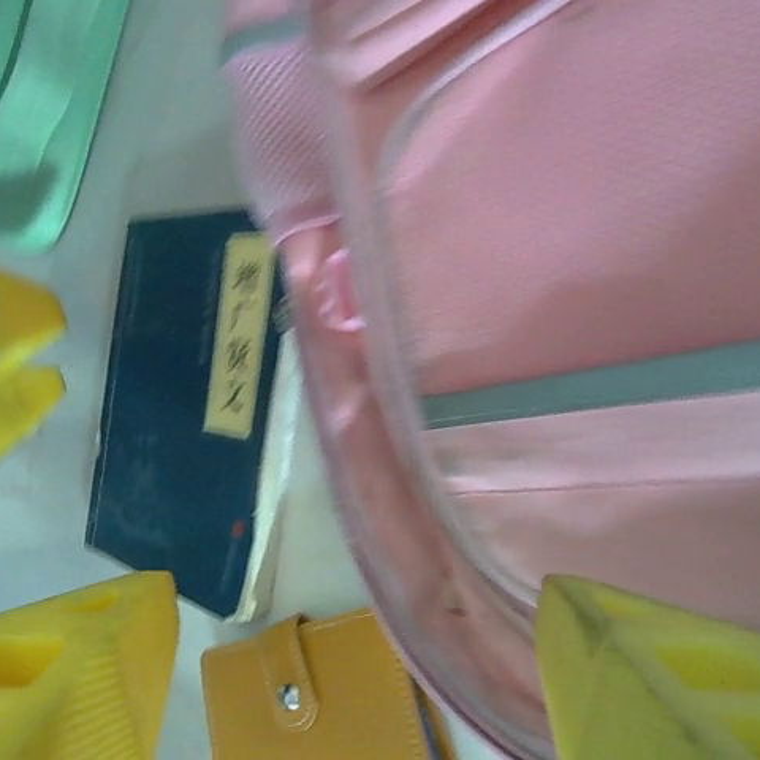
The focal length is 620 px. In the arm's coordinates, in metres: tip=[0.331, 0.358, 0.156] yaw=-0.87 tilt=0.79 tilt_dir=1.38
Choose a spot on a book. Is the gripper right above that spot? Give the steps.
Book: at (184, 412)
Going straight down, the gripper lands at: (512, 544)
Offset right in the image ≈ -0.182 m
Offset up in the image ≈ 0.042 m
Image right, in the arm's axes = (cos(yaw), sin(yaw)) = (cos(-0.87), sin(-0.87)) = (0.645, -0.764)
Image up, in the arm's axes = (-sin(yaw), cos(yaw)) = (0.764, 0.645)
Move = offset right × image right + offset up × image up = -0.182 × (0.645, -0.764) + 0.042 × (0.764, 0.645) = (-0.085, 0.166) m
Target = tip + move = (0.331, 0.358) + (-0.085, 0.166) = (0.246, 0.524) m
Length of the move = √((-0.085)² + 0.166²) = 0.186 m
Lined up (within 0.02 m)? 0.186 ≥ 0.02, so no
